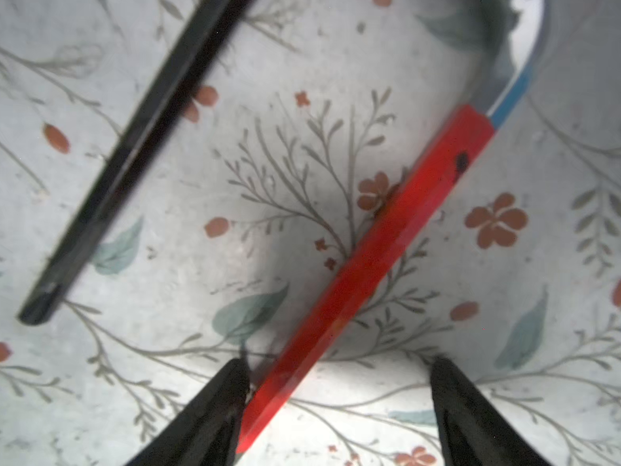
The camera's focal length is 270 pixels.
Prompt: Which side of the black hex key at [132, 155], left or right in the camera view, faces away from the red-sleeved hex key at [377, 245]?
Response: Left.

Prompt: If a robot that mixes up left and right were told to grab the one on the left in this view, which of the black hex key at [132, 155] or the red-sleeved hex key at [377, 245] would it grab?
Response: The red-sleeved hex key.

Prompt: If the photo is cropped starting at the lower edge, would the red-sleeved hex key at [377, 245] be removed before the black hex key at [132, 155]?
Response: Yes.

